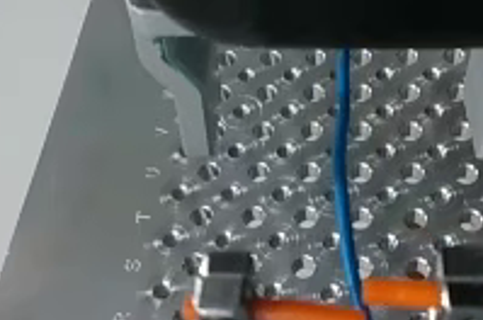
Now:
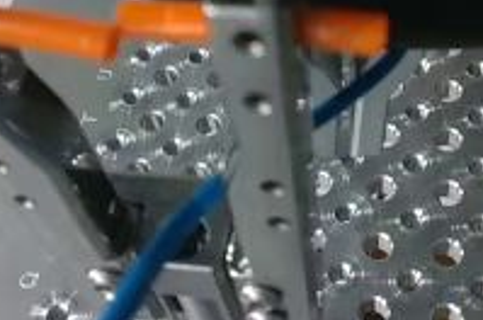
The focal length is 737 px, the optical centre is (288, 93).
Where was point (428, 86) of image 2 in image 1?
[444, 126]
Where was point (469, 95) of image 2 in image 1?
[479, 134]
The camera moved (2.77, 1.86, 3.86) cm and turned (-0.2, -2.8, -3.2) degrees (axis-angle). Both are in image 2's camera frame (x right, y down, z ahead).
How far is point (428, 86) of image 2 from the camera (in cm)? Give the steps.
Same point in image 1: (444, 126)
Lens distortion: small
Corrected for the turn = (444, 126) rotated by (0.2, 2.8, 3.2) degrees = (480, 134)
Disparity in x = 480 - 428 = 52 px
Pixels from centre = 480 - 288 = 192 px
Depth = (focal length · move right - pixels from centre · move ahead) / disparity = (737 · 2.77 - 192 · 3.86) / 52 = (2041.49 - 741.12) / 52 = 1300.37 / 52 = 25.0 cm
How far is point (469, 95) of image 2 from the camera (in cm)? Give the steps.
Same point in image 1: (479, 134)
Lens distortion: small
Corrected for the turn = (479, 134) rotated by (0.2, 2.8, 3.2) degrees = (515, 144)
Disparity in y = 144 - 95 = 49 px
Pixels from centre = 144 - 93 = 51 px
Depth = (focal length · move down - pixels from centre · move ahead) / disparity = (737 · 1.86 - 51 · 3.86) / 49 = (1370.82 - 196.86) / 49 = 1173.96 / 49 = 24.0 cm
